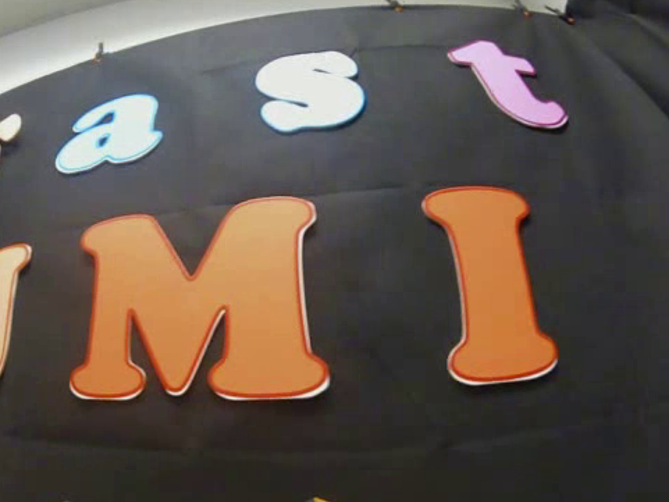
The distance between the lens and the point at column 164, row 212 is 66 cm.
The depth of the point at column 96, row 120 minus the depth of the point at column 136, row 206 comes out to 13 cm.
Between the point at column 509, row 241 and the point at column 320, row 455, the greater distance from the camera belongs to the point at column 509, row 241.
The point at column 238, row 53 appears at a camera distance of 85 cm.
